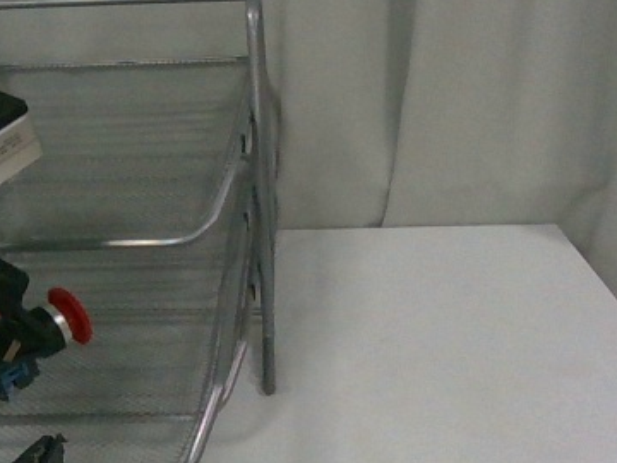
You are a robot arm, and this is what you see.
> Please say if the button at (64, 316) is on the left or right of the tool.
Left.
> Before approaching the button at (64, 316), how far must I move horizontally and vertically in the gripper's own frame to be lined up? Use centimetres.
Left 11.6cm, down 13.0cm.
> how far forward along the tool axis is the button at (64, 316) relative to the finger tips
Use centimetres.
About 23.6cm.
